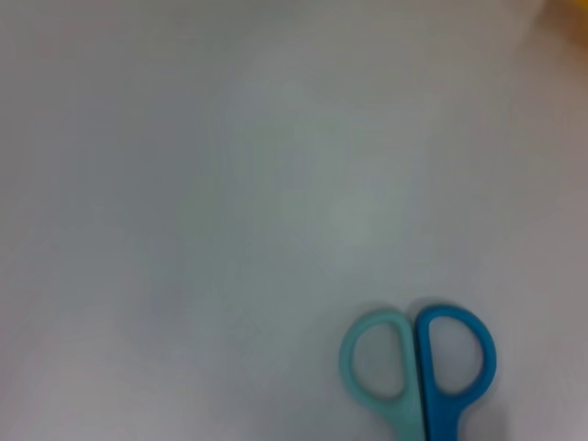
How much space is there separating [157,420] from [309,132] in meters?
0.12

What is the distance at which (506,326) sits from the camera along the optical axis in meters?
0.19

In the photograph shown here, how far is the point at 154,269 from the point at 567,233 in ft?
0.48

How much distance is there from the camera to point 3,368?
20.6cm

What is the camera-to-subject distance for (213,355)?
20.0 centimetres

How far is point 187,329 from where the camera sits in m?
0.20

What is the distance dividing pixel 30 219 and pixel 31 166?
0.068ft

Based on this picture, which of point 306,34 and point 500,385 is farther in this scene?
point 306,34

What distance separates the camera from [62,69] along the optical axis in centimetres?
22.1

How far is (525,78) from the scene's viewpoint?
20.5 cm

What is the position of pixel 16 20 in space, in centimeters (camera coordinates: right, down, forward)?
(-11.4, -8.1, 22.6)

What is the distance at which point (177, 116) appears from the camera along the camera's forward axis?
0.703ft

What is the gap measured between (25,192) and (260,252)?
0.310ft

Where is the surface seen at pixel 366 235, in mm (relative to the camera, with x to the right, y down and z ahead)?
(24, 5, 201)

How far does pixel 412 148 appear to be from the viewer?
0.20 metres

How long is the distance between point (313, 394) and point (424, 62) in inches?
5.04

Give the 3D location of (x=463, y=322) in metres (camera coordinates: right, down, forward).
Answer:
(0.056, 0.035, 0.193)

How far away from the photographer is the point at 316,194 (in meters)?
0.20

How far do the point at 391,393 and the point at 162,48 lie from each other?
155 millimetres
